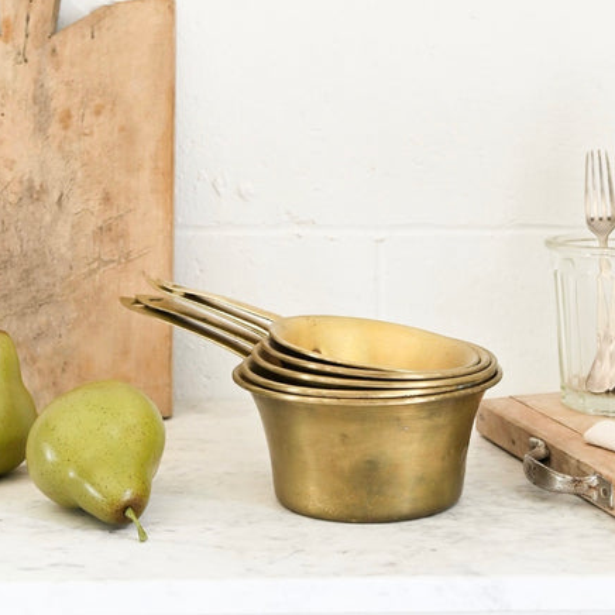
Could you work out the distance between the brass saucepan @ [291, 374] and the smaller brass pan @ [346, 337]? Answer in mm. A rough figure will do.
105

